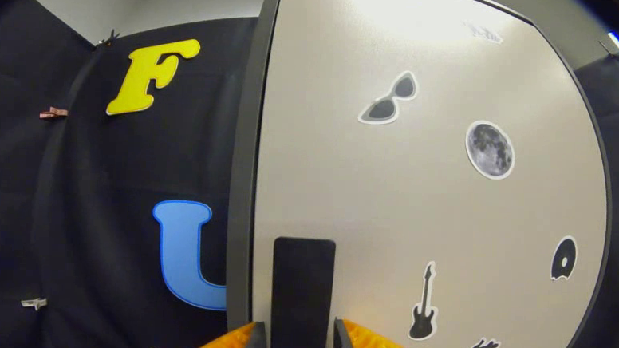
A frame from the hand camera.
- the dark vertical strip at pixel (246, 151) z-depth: 15.2 cm
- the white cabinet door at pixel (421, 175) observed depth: 14.5 cm
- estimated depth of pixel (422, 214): 14.0 cm
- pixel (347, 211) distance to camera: 14.2 cm
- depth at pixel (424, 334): 12.3 cm
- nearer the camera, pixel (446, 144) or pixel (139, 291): Pixel (446, 144)
